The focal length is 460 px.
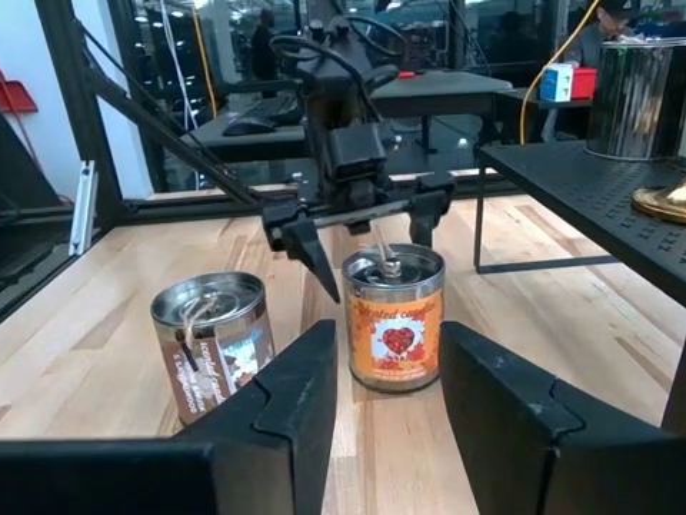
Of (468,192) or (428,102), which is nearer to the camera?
(468,192)

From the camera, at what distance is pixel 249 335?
30.5 centimetres

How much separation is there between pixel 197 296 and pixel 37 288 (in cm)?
37.6

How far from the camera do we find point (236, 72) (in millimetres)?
3152

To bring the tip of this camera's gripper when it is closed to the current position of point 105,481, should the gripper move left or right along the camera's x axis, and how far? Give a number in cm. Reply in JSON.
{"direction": "left", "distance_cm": 3.0}

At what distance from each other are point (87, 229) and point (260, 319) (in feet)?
1.685

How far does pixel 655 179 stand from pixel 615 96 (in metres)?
0.085

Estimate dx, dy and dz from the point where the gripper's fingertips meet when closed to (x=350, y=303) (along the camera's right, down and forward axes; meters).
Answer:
(-0.005, 0.015, 0.233)

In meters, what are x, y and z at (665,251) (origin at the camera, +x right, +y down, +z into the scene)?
(0.155, -0.003, 0.220)

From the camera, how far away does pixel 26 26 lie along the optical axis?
10.720 feet

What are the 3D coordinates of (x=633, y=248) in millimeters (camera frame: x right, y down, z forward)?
(142, -5, 224)

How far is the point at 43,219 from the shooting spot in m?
0.816

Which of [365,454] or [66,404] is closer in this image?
[365,454]

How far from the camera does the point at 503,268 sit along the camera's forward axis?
53.3 cm

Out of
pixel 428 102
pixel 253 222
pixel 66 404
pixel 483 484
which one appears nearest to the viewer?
pixel 483 484

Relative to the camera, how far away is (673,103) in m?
0.349

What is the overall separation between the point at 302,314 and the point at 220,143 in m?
0.726

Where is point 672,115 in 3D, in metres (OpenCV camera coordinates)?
(0.254, -0.109, 0.353)

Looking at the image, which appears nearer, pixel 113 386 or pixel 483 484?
pixel 483 484

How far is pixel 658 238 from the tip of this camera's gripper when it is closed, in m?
0.198

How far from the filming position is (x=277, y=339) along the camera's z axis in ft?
1.423

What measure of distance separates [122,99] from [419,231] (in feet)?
1.772

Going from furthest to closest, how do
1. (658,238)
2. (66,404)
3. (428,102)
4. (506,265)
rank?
1. (428,102)
2. (506,265)
3. (66,404)
4. (658,238)

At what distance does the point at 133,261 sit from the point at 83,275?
0.064 meters

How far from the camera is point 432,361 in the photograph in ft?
1.154

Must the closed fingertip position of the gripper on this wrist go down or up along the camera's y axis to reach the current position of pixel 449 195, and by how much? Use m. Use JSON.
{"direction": "up", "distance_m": 0.078}

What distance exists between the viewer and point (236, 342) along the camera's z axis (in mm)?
297
